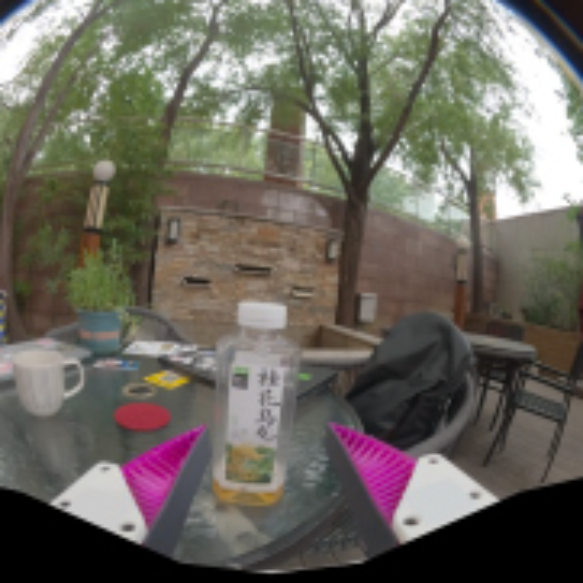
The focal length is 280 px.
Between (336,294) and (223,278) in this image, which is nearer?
(223,278)

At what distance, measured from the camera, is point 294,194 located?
12.774 feet

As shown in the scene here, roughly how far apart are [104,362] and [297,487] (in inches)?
21.74

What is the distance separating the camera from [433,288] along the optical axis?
5.126 m

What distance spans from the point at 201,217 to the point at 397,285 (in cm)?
341.2

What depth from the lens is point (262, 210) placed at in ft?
12.194

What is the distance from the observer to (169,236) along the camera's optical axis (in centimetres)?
316.8

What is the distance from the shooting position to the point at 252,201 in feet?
12.019

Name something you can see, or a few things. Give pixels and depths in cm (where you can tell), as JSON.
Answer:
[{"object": "red disc", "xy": [146, 420], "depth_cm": 33.6}, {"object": "round glass table", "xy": [40, 449]}, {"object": "black bag", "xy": [413, 381], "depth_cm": 57.5}, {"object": "clear water bottle", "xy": [256, 404]}, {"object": "white mug", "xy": [46, 375], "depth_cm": 25.1}]

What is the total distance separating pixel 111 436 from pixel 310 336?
3.740 meters

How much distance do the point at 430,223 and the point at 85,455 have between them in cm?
586.3

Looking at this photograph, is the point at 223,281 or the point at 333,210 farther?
the point at 333,210

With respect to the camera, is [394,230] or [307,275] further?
[394,230]

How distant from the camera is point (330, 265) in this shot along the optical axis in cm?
401.1

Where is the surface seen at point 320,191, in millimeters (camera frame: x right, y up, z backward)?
(448, 1507, -4044)

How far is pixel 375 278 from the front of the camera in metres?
4.544

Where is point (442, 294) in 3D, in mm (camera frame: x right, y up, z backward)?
(3158, -3, -5260)

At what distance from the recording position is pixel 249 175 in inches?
143.68
